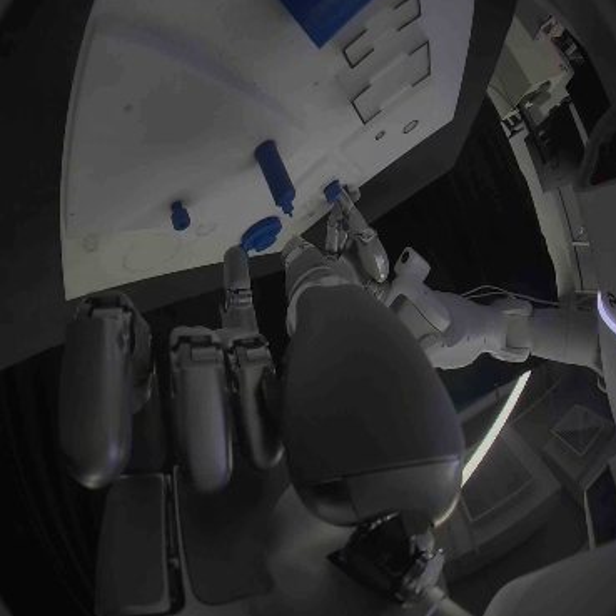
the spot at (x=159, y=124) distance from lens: 0.083 m.
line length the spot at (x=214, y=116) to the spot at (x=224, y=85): 0.017 m.
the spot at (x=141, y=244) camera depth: 0.175 m.
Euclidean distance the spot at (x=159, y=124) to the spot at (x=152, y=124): 0.004 m.
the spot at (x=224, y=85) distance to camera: 0.089 m.
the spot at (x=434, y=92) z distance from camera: 0.187 m.
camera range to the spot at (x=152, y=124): 0.081 m.
